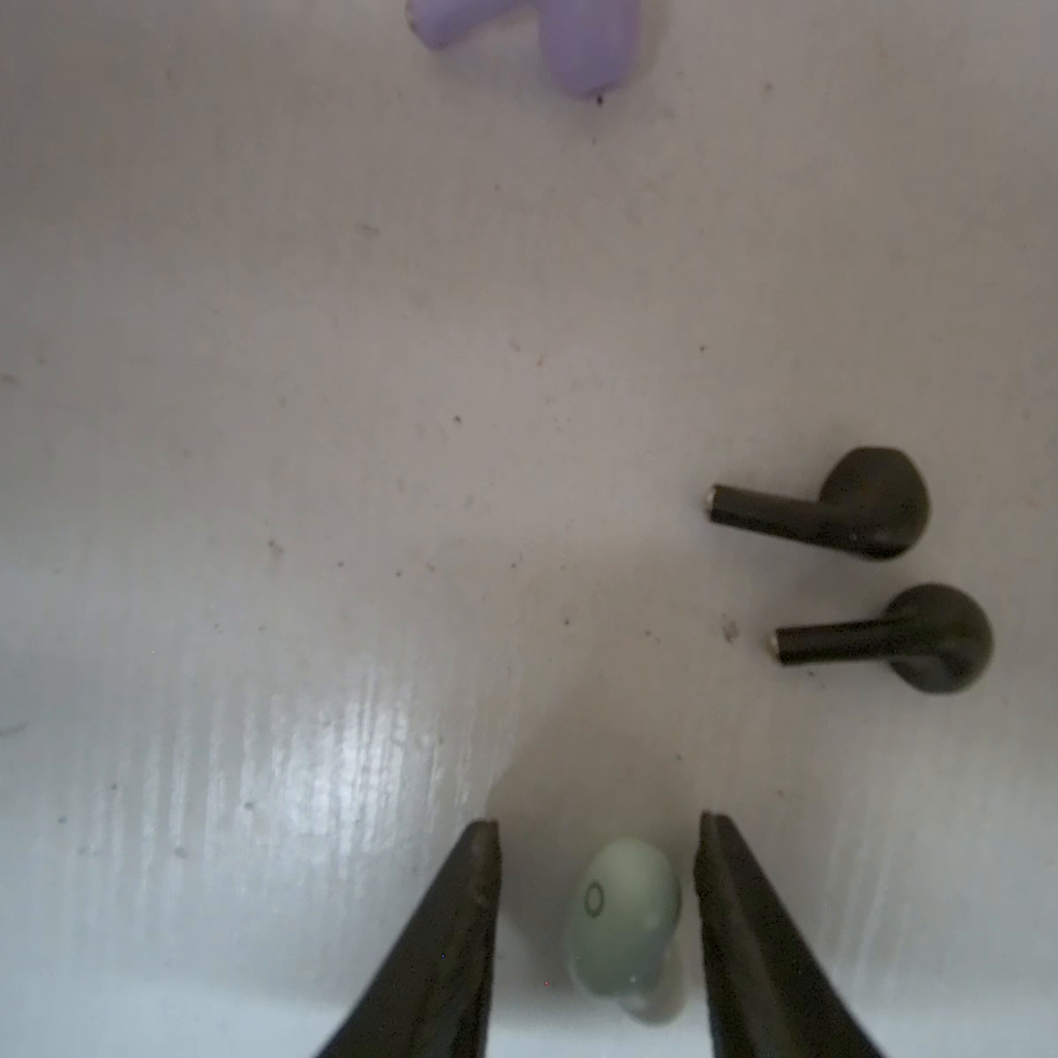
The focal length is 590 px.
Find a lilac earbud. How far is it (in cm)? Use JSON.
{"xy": [582, 45], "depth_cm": 8.2}
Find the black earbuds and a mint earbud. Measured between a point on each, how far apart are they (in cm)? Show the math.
Black earbuds: pixel (869, 502), depth ≈ 8.9 cm
Mint earbud: pixel (626, 916), depth ≈ 8.9 cm
Difference in the image plane ≈ 6.9 cm
Depth difference = 8.9 − 8.9 = 0.0 cm
Distance = √(difference in the image plane² + depth difference²) = √(6.9² + 0.0²) = 6.9 cm
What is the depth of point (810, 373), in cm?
9.6
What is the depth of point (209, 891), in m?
0.094
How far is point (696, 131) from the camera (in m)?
0.091
